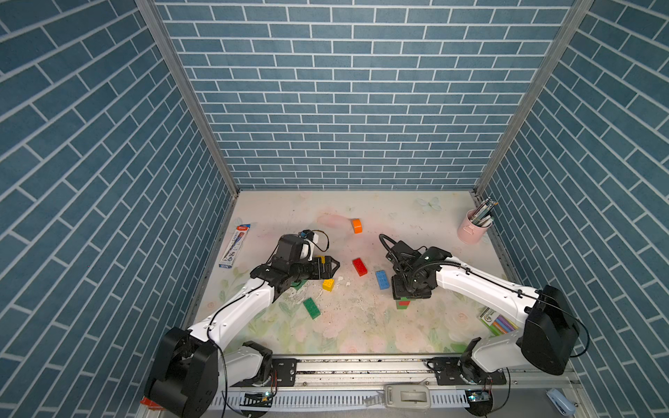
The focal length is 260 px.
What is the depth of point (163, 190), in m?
0.788
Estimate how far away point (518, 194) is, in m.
0.996
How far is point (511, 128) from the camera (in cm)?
99.6
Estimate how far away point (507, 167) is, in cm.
107.0
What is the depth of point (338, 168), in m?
1.177
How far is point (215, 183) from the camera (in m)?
1.100
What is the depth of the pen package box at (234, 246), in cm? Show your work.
Endpoints: (223, 268), (244, 224)
Physical size ≈ 20.1 cm
Apparent size = √((244 - 223)² + (268 - 224)²) = 49 px
Depth = focal length × physical size / apparent size = 260 × 20.1 / 49 = 106.7 cm
